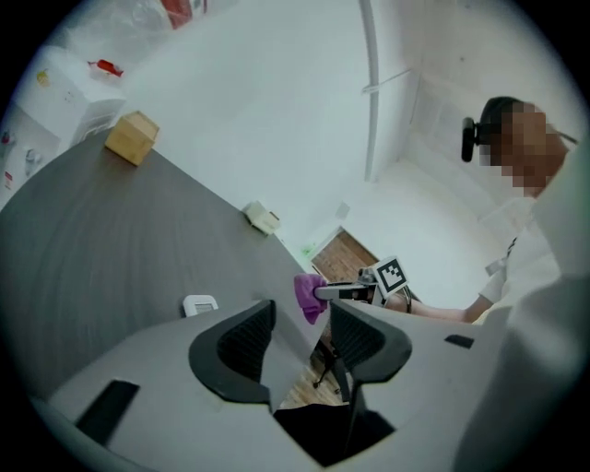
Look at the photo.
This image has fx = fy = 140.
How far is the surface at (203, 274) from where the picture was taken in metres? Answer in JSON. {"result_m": 0.23}
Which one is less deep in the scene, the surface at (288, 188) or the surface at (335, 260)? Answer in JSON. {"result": "surface at (288, 188)"}
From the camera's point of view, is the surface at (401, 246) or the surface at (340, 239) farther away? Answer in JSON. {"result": "surface at (340, 239)"}
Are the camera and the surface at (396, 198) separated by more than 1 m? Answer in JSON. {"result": true}
